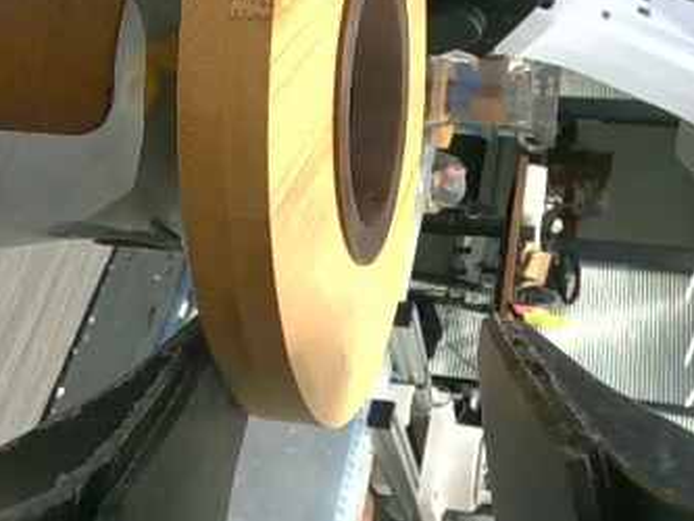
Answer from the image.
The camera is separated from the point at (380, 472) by 0.970 metres.
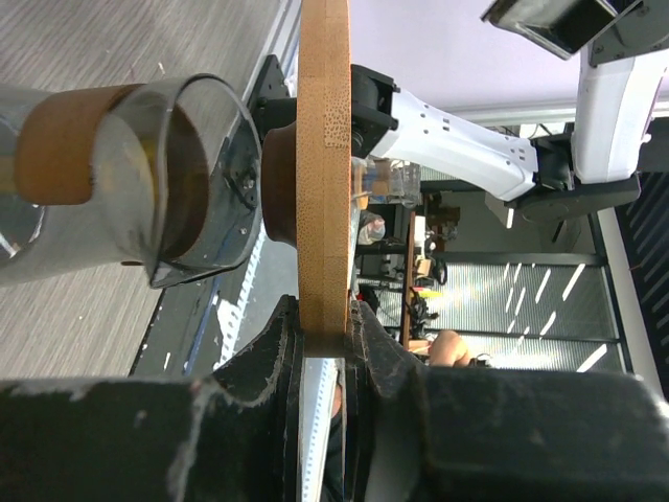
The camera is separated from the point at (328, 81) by 0.090 metres.
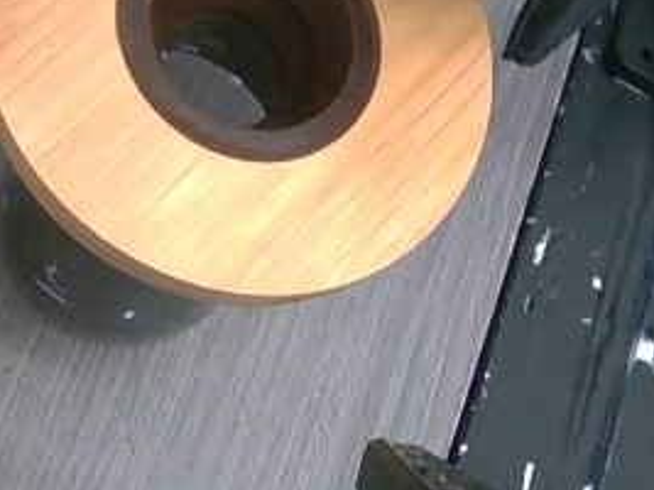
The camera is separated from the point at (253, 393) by 0.347 metres.
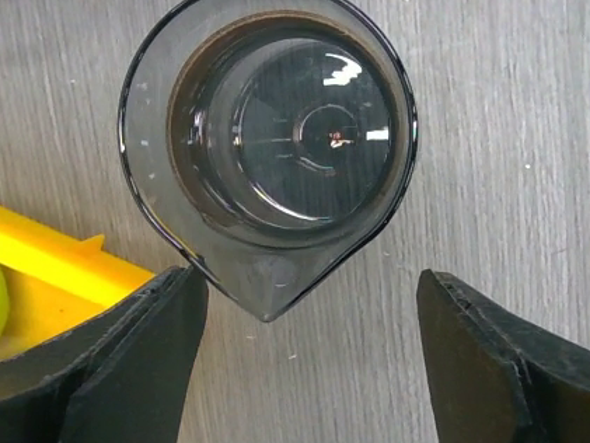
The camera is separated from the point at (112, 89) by 0.267 metres.
